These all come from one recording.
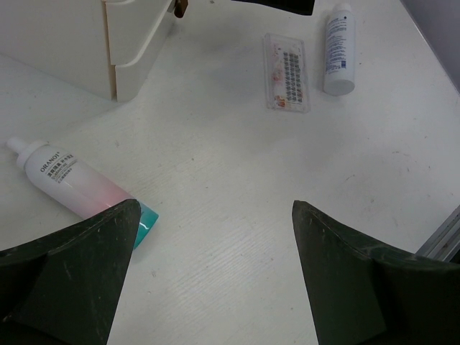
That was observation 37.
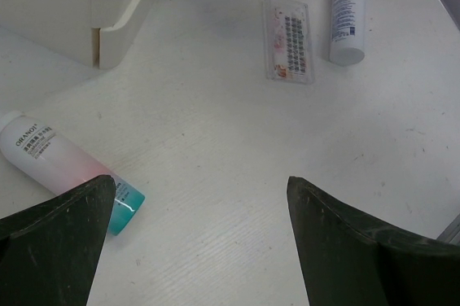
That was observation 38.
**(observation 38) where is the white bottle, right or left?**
Left.

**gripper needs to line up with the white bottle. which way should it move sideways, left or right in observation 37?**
Right.

